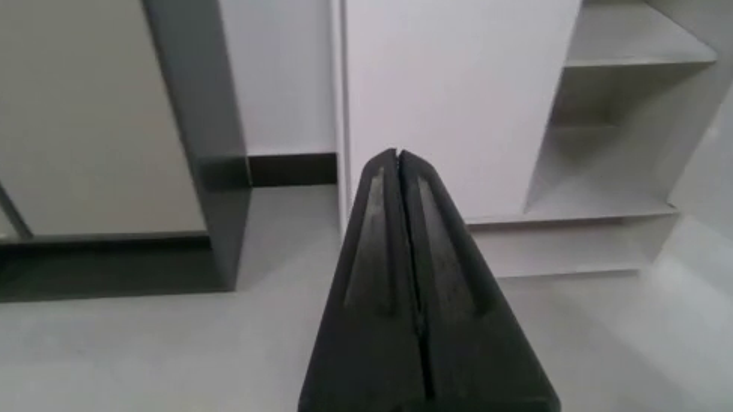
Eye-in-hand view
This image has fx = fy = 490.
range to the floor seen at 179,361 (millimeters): 685
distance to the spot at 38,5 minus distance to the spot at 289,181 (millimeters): -497
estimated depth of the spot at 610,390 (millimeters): 667
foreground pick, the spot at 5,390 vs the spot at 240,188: spot at 5,390
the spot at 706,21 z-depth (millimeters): 623
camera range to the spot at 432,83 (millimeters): 544
